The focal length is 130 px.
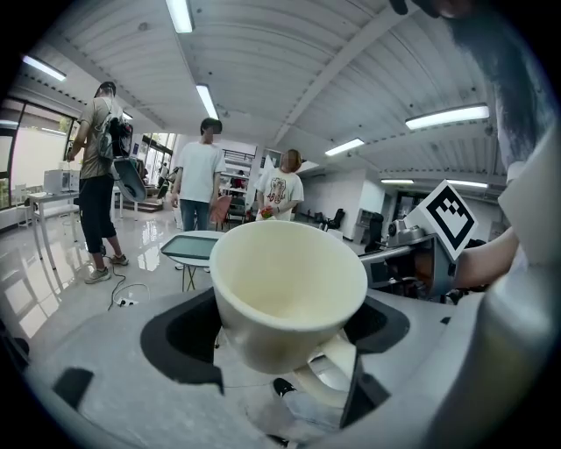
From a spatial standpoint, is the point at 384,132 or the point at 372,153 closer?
the point at 384,132

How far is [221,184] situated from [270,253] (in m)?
4.00

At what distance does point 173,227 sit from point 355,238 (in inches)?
214.31

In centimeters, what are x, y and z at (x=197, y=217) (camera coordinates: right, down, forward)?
(-92.3, -7.2, 132.2)

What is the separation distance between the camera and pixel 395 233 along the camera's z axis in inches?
5.28

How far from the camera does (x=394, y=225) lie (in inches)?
5.55

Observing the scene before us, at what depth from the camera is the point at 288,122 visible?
2553mm

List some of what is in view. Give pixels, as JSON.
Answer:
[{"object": "cup", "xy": [290, 295]}]

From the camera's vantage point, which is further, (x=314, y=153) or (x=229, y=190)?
(x=314, y=153)

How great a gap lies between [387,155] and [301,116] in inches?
102.62

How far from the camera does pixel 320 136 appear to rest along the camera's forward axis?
9.764 feet

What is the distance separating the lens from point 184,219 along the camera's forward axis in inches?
49.19

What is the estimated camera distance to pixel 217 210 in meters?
2.48

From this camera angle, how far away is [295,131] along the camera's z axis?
310.1 centimetres

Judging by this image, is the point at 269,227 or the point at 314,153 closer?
the point at 269,227

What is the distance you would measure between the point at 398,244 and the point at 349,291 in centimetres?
9.5

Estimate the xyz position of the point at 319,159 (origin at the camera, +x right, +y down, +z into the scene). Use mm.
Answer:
(1429, -2410, 4554)

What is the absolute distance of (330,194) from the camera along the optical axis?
17.931 ft
